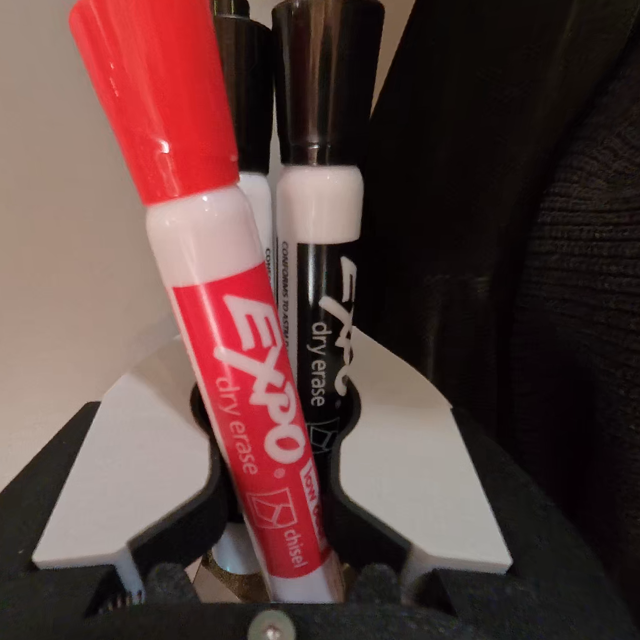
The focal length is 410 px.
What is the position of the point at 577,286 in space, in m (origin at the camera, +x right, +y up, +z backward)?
(0.104, 0.012, -0.182)

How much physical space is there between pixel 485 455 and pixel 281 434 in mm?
42

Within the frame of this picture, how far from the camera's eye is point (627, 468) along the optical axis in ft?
0.576

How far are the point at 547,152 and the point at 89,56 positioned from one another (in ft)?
0.695

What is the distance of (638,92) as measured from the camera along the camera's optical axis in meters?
0.190

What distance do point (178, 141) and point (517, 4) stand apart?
0.710 ft

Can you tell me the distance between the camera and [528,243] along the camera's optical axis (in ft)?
0.681

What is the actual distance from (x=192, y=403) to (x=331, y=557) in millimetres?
46

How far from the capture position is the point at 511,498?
73 millimetres

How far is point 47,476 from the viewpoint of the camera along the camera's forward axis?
68mm

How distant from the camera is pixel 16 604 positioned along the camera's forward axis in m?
0.049

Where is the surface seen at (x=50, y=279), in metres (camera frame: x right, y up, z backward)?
(-0.090, 0.013, -0.127)

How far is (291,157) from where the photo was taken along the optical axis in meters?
0.076

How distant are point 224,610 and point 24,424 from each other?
0.415 ft

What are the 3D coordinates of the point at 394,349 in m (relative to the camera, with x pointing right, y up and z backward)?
(0.039, -0.018, -0.226)

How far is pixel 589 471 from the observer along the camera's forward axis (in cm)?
19.0

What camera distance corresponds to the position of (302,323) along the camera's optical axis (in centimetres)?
8.4
